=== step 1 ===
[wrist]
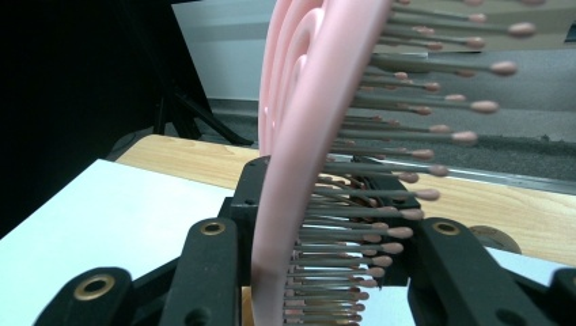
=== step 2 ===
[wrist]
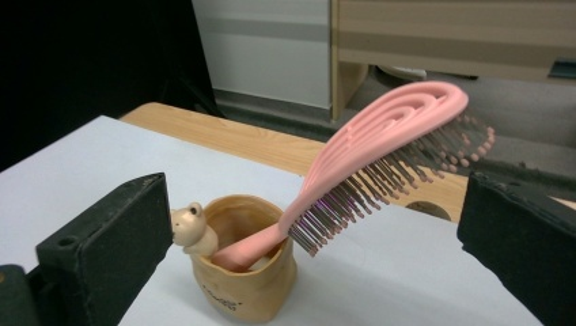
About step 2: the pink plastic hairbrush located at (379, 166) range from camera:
128 mm
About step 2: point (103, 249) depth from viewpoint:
61 mm
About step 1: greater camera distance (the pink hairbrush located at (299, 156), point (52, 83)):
Point (52, 83)
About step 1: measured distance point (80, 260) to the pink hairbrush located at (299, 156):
384 mm
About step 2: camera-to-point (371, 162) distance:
121 mm
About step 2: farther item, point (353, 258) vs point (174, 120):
Point (174, 120)
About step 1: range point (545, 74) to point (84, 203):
1936 mm
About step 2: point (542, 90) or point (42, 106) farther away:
Point (542, 90)
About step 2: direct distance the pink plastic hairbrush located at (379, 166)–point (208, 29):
1642 mm
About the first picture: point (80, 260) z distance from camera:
332 mm
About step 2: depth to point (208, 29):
1541 mm
